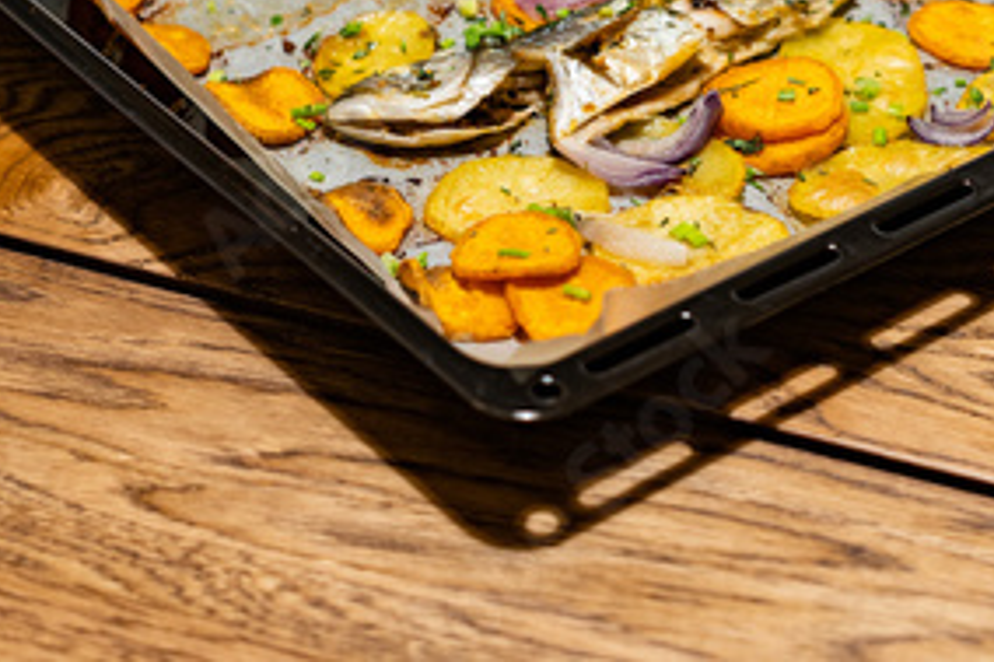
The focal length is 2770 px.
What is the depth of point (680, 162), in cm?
105.3
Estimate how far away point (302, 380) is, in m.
0.981
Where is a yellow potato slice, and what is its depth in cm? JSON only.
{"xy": [698, 232], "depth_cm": 100.3}
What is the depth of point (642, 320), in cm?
92.1
